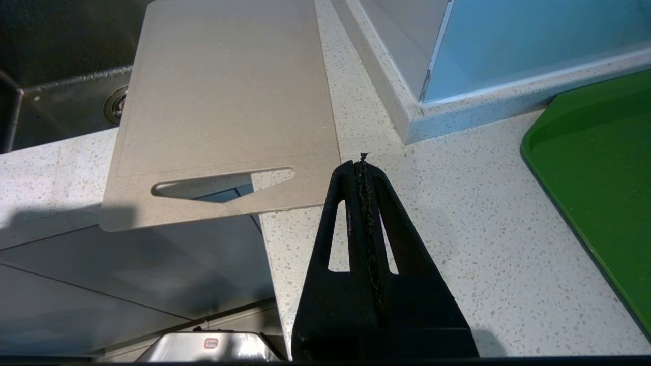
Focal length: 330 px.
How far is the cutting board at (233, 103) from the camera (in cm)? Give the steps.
Real span ≈ 26.0 cm
Edge pixels: (122, 117), (329, 91)
Span in pixels = sqrt((329 - 122)^2 + (117 - 91)^2) = 209 px
Distance from the camera = focal length * real span / span in pixels = 330 * 26.0 / 209 = 41.1 cm
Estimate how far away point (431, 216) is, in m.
0.335
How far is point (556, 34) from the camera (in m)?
0.309
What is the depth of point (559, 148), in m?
0.370
